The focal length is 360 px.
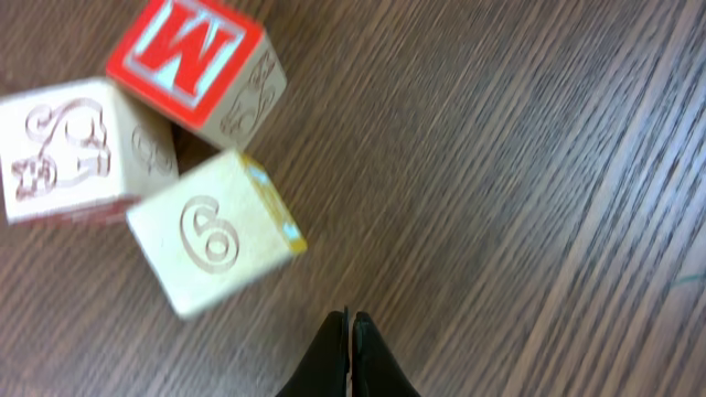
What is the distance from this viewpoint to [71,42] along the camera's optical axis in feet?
0.397

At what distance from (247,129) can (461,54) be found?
73 millimetres

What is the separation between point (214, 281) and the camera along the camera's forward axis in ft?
0.269

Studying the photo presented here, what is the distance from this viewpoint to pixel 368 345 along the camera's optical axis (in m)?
0.072

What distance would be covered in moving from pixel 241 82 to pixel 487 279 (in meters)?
0.090

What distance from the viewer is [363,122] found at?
0.116 m

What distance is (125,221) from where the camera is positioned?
11.4cm

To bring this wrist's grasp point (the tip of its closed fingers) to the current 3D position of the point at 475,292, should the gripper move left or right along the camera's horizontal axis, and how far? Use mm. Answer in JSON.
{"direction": "right", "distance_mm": 39}

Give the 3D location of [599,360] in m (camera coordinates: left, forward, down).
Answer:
(-0.075, 0.107, 0.049)

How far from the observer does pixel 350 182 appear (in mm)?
114

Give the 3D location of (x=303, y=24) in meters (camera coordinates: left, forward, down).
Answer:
(0.015, 0.119, -0.058)

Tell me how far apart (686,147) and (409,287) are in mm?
99

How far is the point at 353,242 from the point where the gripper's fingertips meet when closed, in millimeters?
27

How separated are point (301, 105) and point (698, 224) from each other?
130 mm

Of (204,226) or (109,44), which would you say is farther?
(109,44)

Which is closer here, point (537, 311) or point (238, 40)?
point (238, 40)

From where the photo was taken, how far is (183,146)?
11.6cm

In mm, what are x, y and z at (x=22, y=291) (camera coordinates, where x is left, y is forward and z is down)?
(104, 113, 30)

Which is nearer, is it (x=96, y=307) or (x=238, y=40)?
(x=238, y=40)

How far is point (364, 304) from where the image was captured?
0.361ft

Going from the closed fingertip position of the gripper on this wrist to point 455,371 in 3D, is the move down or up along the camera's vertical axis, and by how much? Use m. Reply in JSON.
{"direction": "down", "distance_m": 0.017}

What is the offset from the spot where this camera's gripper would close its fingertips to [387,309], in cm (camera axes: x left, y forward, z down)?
(-1.2, 1.5, -0.1)

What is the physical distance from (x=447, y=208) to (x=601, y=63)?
2.77 inches

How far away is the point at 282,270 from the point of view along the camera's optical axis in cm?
11.1

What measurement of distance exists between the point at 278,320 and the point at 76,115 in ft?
0.252
